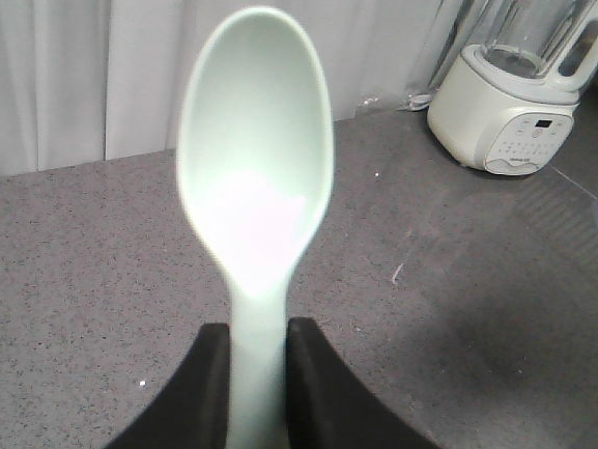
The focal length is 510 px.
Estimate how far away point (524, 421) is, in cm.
59.9
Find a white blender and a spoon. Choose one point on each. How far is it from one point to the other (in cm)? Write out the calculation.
White blender: pixel (507, 99), depth ≈ 86.8 cm
Spoon: pixel (256, 132), depth ≈ 14.3 cm
Offset across the image ≈ 46.5 cm
Depth offset = 86.8 - 14.3 = 72.5 cm
Distance = √(offset across the image² + depth offset²) = √(46.5² + 72.5²) = 86.1 cm
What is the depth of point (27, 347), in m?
0.538
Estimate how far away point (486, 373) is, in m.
0.637
